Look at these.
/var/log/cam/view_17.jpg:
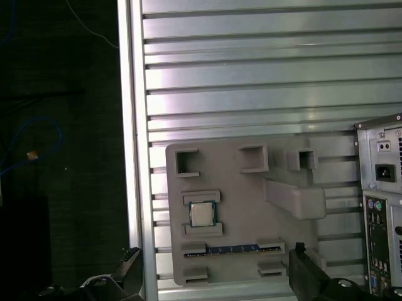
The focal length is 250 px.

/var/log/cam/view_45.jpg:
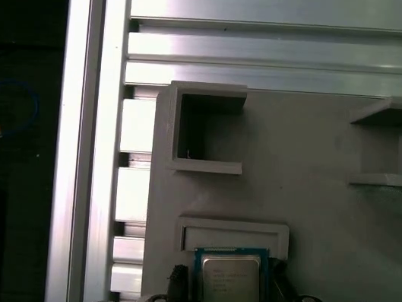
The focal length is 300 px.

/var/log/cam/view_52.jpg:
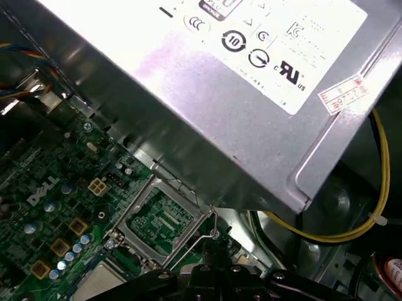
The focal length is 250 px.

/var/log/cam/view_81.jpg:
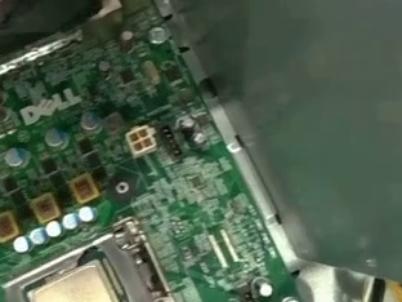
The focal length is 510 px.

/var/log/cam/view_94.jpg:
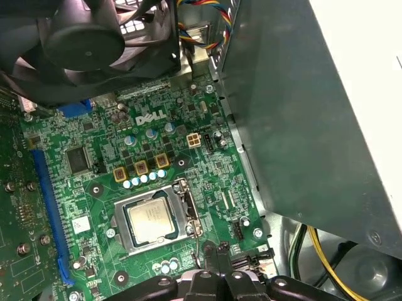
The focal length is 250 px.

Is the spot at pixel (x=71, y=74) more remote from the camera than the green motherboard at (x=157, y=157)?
No.
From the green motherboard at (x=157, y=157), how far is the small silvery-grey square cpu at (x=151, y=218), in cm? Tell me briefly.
5.0 centimeters or so.
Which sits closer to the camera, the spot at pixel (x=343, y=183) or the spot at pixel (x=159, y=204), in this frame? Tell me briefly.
That's the spot at pixel (x=343, y=183).
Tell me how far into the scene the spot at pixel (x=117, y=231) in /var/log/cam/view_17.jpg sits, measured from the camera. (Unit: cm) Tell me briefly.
Roughly 122.0 centimeters.
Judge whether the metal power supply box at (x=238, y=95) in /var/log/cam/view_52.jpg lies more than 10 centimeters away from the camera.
No.
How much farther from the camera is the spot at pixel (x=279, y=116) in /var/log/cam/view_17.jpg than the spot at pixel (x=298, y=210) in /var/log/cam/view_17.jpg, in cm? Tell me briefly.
15.0 centimeters more distance.
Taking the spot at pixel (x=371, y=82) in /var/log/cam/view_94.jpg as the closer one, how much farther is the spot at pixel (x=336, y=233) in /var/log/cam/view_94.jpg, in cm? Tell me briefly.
About 3.3 centimeters.
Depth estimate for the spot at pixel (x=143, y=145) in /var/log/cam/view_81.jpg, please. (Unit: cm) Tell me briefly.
Around 21.5 centimeters.
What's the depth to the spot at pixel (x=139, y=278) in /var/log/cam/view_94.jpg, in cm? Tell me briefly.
It's roughly 20.3 centimeters from the lens.
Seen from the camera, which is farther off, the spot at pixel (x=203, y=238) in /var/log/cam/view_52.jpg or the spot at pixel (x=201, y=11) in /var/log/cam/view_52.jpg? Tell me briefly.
The spot at pixel (x=203, y=238) in /var/log/cam/view_52.jpg lies farther out.
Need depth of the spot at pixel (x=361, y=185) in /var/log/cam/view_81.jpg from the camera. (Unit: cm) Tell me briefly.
Roughly 14.7 centimeters.
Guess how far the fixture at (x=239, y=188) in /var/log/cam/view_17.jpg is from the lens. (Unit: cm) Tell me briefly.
The fixture at (x=239, y=188) in /var/log/cam/view_17.jpg sits about 37.2 centimeters away.
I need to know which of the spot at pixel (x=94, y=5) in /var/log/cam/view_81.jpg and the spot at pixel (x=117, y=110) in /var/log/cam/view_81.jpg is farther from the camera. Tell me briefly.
The spot at pixel (x=117, y=110) in /var/log/cam/view_81.jpg, by depth.
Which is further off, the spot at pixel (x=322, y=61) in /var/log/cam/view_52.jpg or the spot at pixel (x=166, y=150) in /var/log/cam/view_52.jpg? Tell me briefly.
The spot at pixel (x=166, y=150) in /var/log/cam/view_52.jpg.
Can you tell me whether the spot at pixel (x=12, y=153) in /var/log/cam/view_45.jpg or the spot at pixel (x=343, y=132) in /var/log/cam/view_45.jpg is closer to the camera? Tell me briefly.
That's the spot at pixel (x=343, y=132) in /var/log/cam/view_45.jpg.
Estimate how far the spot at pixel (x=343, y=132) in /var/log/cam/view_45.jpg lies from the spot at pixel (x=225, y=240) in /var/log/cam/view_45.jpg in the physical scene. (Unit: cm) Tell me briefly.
Close to 8.8 centimeters.
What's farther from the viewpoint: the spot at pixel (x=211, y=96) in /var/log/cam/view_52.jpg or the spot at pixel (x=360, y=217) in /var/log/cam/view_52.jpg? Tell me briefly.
The spot at pixel (x=360, y=217) in /var/log/cam/view_52.jpg is the farther one.
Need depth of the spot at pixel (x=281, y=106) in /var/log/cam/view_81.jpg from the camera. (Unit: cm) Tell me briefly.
17.6 centimeters from the camera.
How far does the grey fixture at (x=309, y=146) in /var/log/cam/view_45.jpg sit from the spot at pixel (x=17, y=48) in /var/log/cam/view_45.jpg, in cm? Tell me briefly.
Straight line: 123.2 centimeters.
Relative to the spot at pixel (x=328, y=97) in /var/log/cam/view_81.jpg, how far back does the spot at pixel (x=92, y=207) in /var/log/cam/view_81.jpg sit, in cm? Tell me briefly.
7.6 centimeters more distance.
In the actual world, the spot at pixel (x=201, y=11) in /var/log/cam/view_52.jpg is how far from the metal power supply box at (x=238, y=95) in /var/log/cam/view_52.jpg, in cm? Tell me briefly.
About 2.6 centimeters.
